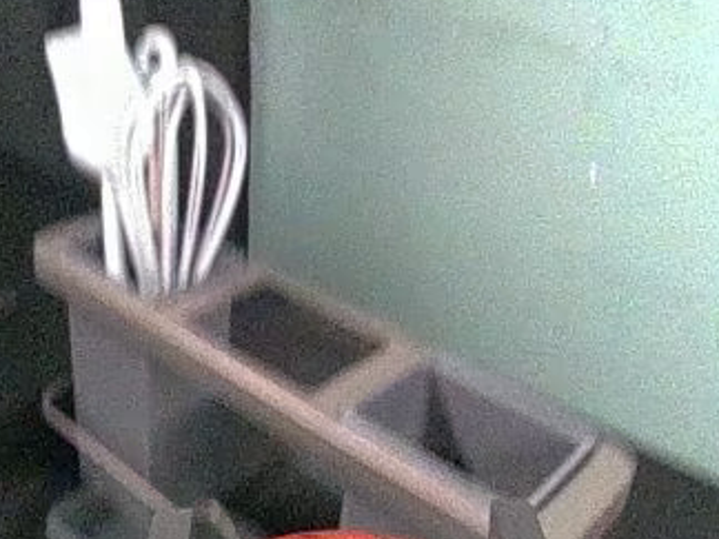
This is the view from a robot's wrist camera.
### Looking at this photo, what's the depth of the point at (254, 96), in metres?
1.010

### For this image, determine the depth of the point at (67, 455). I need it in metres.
0.471

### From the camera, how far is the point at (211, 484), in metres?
0.391

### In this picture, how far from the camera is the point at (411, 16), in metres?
0.855

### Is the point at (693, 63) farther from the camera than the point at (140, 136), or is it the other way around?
point at (693, 63)

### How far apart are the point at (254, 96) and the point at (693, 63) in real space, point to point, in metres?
0.487

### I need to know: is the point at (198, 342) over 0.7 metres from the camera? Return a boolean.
false

